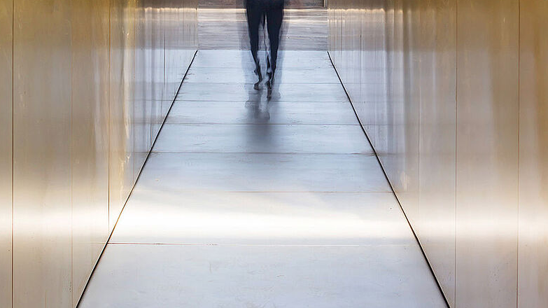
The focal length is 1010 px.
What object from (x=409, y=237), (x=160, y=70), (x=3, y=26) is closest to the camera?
(x=3, y=26)

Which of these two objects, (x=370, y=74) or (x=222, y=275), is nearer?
(x=222, y=275)

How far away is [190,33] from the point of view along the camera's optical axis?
10.8m

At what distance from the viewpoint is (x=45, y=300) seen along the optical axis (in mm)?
3228

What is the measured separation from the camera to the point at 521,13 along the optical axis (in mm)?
2733

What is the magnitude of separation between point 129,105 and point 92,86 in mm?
1325

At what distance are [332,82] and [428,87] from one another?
512cm

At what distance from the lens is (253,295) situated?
407 cm

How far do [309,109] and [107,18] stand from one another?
12.8 feet

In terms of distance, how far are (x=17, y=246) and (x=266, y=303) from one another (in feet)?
4.69

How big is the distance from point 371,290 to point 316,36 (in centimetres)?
940

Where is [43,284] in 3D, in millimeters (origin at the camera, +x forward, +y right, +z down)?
(3178, -724, 410)

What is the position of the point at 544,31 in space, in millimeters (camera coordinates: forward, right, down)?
(2501, 670, -305)

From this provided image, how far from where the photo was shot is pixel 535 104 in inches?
102

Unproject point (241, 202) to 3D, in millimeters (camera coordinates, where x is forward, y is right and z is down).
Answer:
(5418, -173, 261)

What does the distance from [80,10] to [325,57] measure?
7.55m

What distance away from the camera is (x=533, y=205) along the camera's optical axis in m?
2.64

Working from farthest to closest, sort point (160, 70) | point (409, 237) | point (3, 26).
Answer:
point (160, 70)
point (409, 237)
point (3, 26)

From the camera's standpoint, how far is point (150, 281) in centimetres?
422

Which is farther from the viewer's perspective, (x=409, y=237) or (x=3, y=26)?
(x=409, y=237)

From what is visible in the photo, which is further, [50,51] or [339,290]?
[339,290]

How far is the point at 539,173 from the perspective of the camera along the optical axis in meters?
2.57

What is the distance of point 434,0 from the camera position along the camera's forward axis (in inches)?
165
